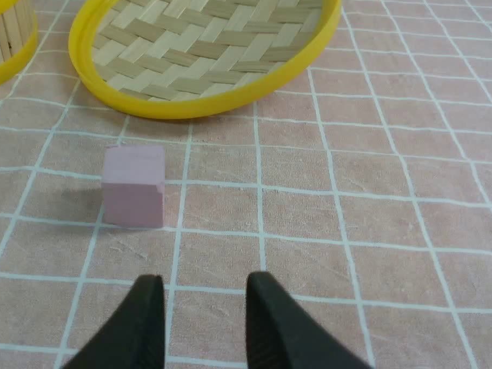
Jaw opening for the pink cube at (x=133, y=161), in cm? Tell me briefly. Around 3.3 cm across.
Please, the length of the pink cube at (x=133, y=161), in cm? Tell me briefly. Roughly 4.7 cm.
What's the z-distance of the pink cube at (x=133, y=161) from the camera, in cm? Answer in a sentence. It's roughly 27.4 cm from the lens.
